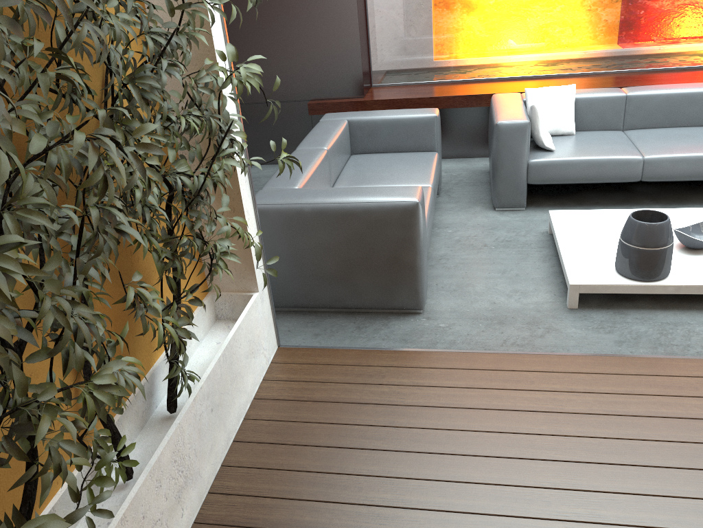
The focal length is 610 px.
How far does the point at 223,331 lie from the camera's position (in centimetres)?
284

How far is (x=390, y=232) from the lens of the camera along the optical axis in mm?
3084

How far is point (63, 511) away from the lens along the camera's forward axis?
1.84 metres

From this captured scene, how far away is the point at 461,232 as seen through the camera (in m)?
4.19

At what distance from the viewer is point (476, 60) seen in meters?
5.68

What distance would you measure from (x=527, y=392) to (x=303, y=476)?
1.03 metres

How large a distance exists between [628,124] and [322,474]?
3.74 meters

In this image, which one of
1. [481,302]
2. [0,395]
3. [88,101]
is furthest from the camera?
[481,302]

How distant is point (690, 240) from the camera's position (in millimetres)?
3277

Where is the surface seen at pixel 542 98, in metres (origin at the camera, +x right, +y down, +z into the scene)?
(1.44, -1.24, 4.59)

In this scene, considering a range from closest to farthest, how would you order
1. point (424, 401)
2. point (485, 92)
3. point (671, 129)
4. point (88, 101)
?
1. point (88, 101)
2. point (424, 401)
3. point (671, 129)
4. point (485, 92)

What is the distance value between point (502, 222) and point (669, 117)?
5.22 feet

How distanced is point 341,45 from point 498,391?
3739mm

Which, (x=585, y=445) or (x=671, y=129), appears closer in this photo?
(x=585, y=445)

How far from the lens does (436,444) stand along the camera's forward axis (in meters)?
2.41

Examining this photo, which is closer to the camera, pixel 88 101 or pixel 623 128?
pixel 88 101

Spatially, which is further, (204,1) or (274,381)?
(274,381)

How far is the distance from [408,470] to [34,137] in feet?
5.68

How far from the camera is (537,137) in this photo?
4338 millimetres

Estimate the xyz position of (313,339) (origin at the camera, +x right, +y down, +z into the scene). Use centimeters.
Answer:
(-20, 40, 318)

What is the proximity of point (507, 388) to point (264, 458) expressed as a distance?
1.09m

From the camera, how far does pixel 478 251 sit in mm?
3910

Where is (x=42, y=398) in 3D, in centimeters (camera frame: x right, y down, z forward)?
(-62, 27, 123)
